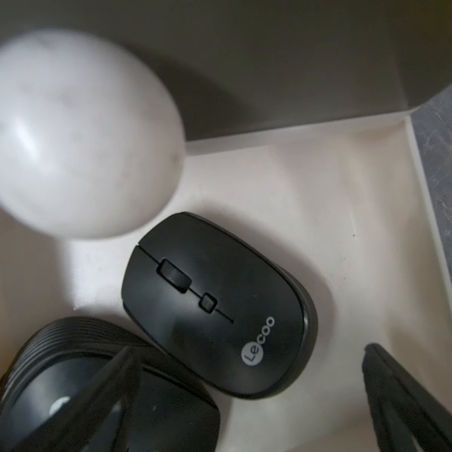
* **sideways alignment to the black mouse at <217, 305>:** 0.5 inches left.
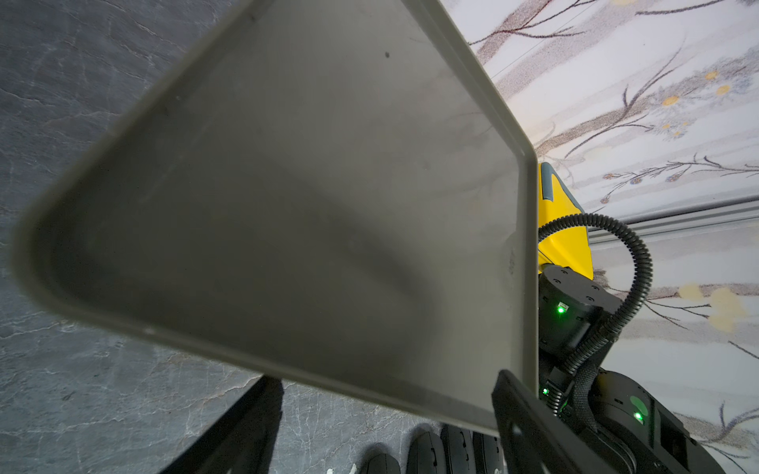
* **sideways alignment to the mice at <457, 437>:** 4.1 inches right.
